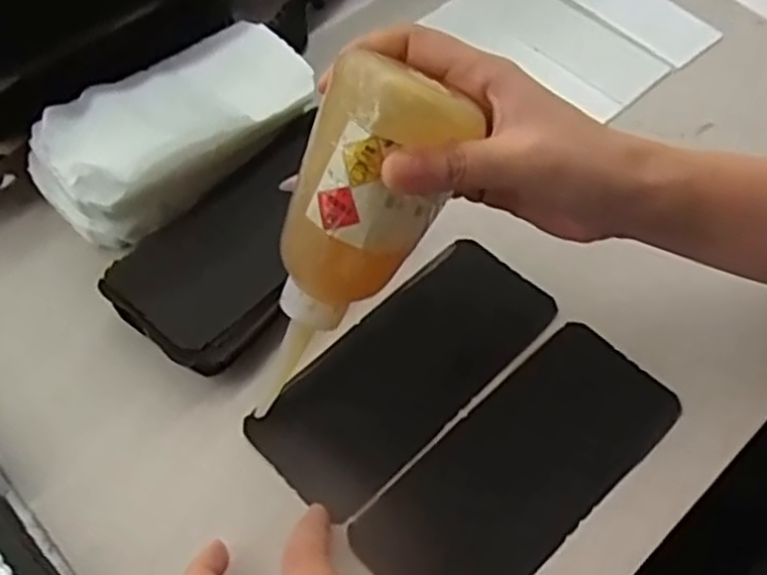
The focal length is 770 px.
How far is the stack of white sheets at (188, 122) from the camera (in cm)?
43.4
